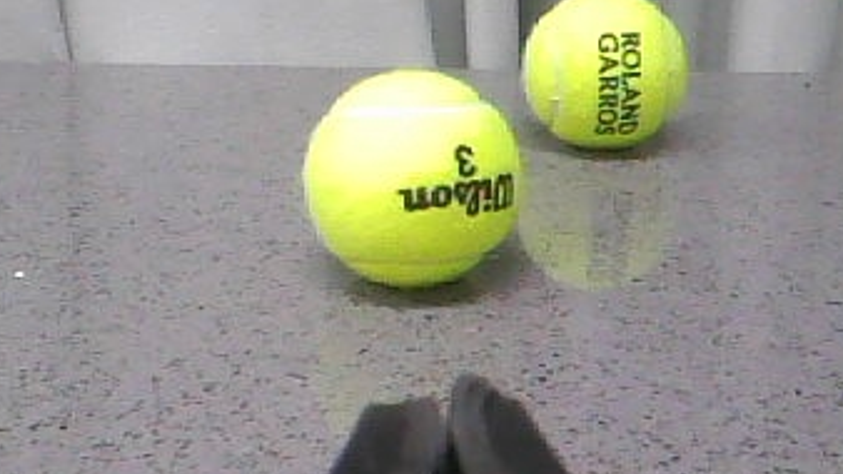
Input: How wide does the Wilson tennis ball @ 415,165 measure?
Output: Just about 6.5 centimeters.
